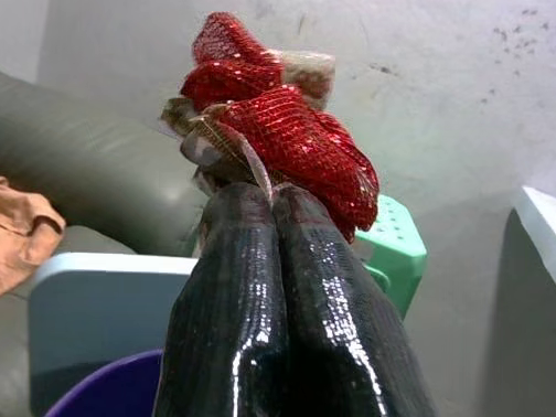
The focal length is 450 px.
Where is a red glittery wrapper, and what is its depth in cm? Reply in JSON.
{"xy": [301, 142], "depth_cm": 10.9}
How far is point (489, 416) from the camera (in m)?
1.054
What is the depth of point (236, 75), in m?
0.123
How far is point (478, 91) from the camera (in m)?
0.937
